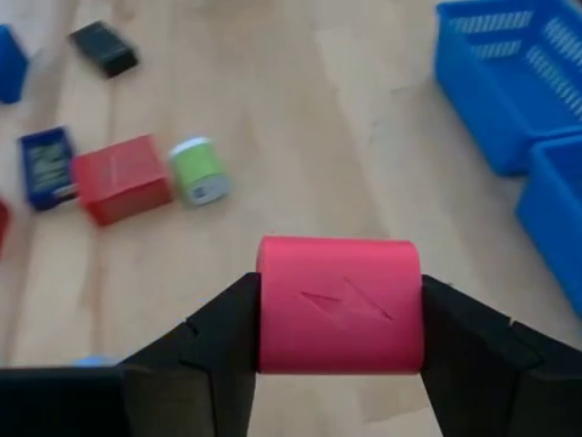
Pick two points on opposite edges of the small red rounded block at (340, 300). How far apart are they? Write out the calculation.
Physical size ≈ 3.2 cm
Opposite edges: (340, 238), (340, 373)
Apparent size = 373 - 238 = 135 px
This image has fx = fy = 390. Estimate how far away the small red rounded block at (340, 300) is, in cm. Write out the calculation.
Distance from the camera = focal length × physical size / apparent size = 390 × 3.2 / 135 = 9.2 cm
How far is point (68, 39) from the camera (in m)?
0.38
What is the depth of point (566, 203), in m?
0.22
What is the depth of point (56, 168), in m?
0.28
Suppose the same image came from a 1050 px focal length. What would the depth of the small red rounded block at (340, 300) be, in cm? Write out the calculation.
Distance from the camera = focal length × physical size / apparent size = 1050 × 3.2 / 135 = 24.9 cm
